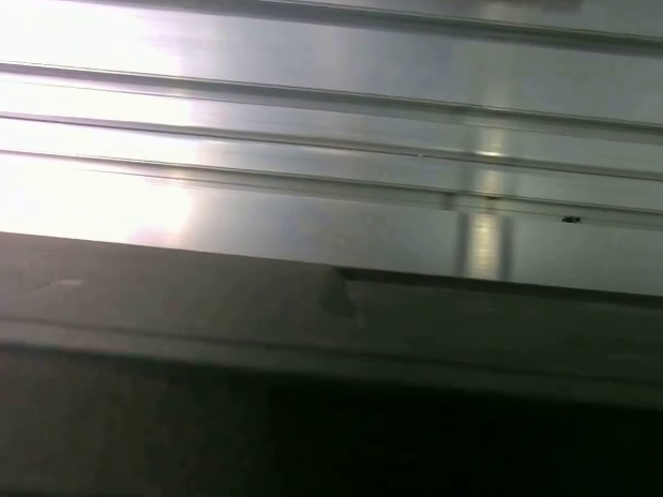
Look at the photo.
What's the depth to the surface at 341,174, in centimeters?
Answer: 21.3
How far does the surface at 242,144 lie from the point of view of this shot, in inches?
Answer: 8.4
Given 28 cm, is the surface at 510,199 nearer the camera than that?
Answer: yep
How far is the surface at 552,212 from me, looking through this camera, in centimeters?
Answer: 21.9
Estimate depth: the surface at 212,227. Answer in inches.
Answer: 8.5
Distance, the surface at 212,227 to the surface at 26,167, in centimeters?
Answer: 9.4
